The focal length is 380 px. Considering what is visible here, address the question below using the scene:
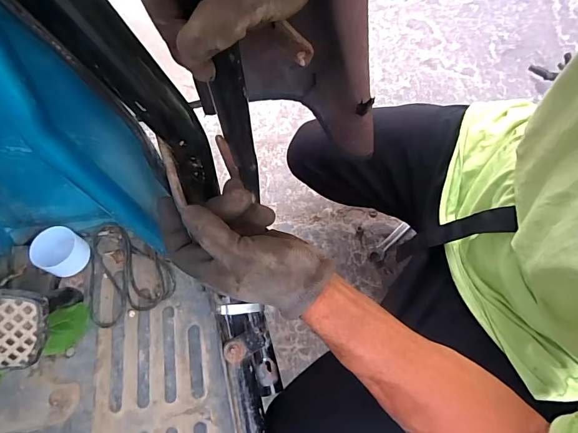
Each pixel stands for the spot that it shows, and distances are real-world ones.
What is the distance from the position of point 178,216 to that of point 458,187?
0.392m

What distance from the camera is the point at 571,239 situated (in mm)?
268

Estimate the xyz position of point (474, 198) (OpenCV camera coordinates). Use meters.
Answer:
(0.246, -0.025, 0.500)

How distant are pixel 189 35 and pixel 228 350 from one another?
35.9 centimetres

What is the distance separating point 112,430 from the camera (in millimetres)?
432

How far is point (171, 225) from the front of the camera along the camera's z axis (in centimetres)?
32.9

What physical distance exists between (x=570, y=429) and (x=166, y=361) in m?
0.400

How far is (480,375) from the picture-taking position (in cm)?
32.1

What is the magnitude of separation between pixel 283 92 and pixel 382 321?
0.355 m

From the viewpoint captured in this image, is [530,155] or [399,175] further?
[399,175]

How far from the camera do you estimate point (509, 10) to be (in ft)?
3.673

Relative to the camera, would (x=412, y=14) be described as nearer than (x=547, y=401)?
No

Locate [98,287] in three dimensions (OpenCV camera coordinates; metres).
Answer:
(-0.255, 0.095, 0.504)

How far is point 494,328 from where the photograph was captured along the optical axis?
0.428m

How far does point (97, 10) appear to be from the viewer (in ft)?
0.719

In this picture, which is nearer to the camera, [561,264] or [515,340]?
[561,264]

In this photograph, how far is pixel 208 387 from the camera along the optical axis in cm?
44.9

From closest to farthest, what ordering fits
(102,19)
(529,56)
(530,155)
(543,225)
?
(102,19), (543,225), (530,155), (529,56)

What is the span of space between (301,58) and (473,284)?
343mm

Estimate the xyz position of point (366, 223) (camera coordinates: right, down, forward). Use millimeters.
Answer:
(173, 16, 836)

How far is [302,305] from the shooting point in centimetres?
30.0

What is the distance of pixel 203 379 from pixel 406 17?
111.8 centimetres

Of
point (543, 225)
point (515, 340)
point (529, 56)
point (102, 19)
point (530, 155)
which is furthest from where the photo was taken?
point (529, 56)
